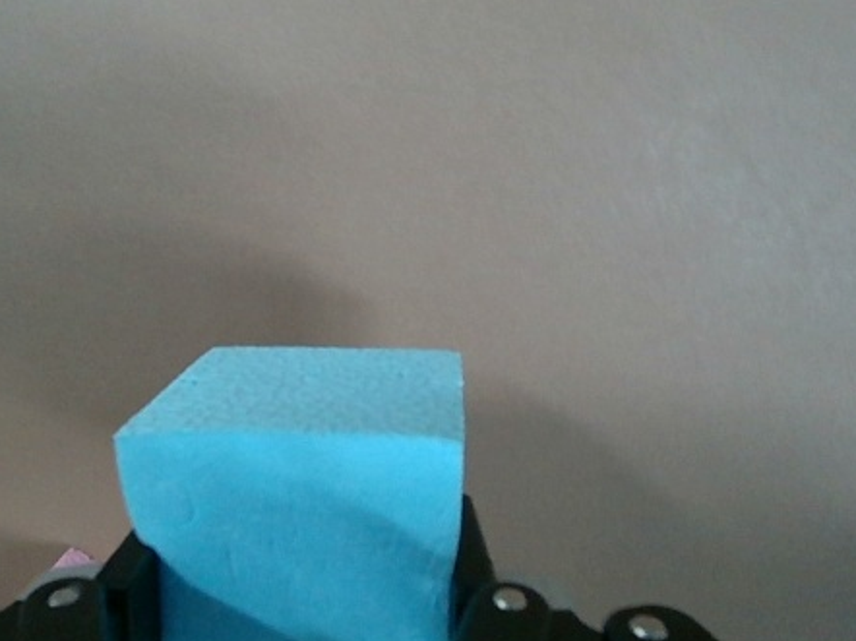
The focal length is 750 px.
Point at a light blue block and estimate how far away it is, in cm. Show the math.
Pixel: (291, 475)
Edges: (142, 538), (456, 538)
Size in pixels = 456 - 142 = 314 px
Physical size ~ 5.5 cm
Distance from the camera = focal length * physical size / size in pixels = 750 * 5.5 / 314 = 13.1 cm
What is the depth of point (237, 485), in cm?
12.7
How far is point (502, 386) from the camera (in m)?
0.238
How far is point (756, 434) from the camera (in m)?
0.233
